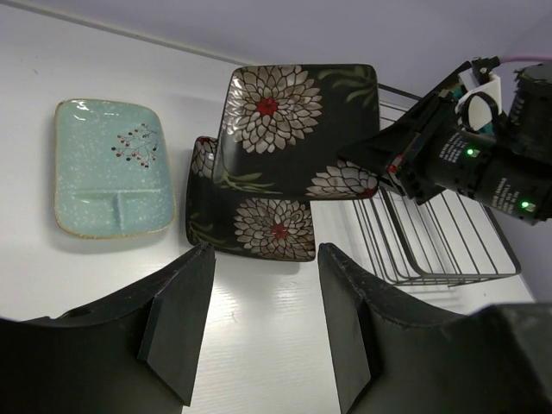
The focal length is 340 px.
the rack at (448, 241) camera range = 0.684 m
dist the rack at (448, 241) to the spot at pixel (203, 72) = 0.588 m
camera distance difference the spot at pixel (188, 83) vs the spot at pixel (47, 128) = 0.162 m
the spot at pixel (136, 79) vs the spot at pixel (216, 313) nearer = The spot at pixel (216, 313)
